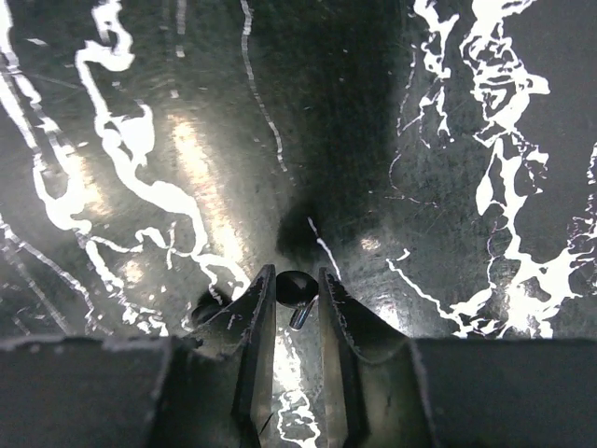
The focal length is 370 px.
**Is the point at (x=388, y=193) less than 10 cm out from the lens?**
No

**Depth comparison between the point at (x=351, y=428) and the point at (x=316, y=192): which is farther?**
point at (x=316, y=192)

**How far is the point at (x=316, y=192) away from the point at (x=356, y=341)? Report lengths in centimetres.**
8.0

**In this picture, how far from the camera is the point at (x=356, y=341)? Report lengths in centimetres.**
7.7

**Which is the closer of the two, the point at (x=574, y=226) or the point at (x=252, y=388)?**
point at (x=252, y=388)

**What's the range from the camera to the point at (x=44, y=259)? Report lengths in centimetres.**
16.8

